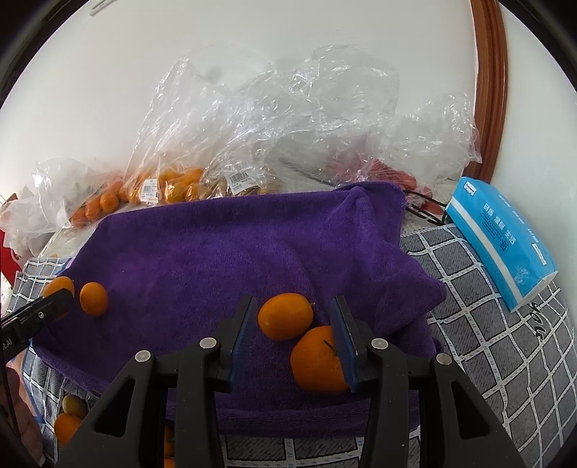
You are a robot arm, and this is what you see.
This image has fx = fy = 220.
(1) From this vantage point, how far off is the surface at (426, 81) (centimeters)? Round it.
Solution: 27cm.
(2) which one is more distant the surface at (208, 361) or the surface at (130, 348)
Solution: The surface at (130, 348).
(3) the surface at (286, 251) or the surface at (379, 163) nearer to camera
Solution: The surface at (286, 251).
(4) What's the depth of the surface at (418, 126) in this frame (centimeters)? Round it.
Solution: 28cm.
(5) Tell me the distance from the viewpoint to the surface at (123, 206). Use centimeters. Round it.
Solution: 32cm.
